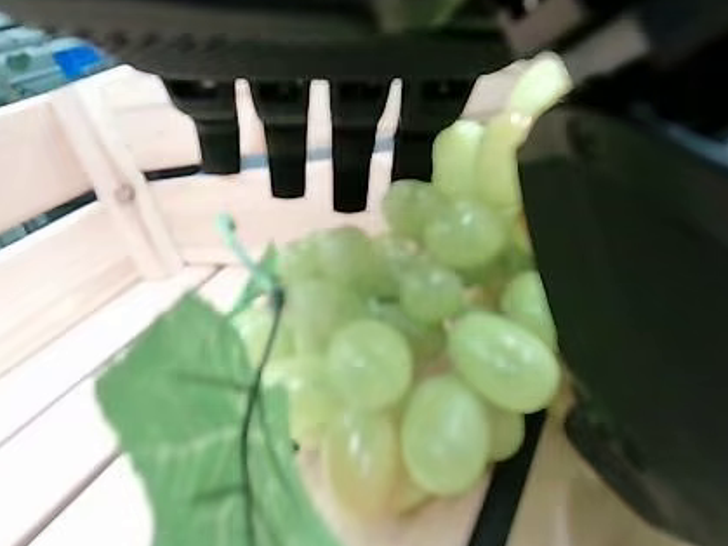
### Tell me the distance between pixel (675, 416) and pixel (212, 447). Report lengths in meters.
0.088 meters.

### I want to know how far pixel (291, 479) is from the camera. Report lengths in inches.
4.9 inches.

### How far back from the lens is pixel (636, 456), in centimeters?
10.6 centimeters.

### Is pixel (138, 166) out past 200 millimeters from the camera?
Yes.

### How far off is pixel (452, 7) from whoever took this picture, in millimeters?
60 millimeters.

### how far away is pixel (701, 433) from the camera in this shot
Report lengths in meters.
0.091 meters.

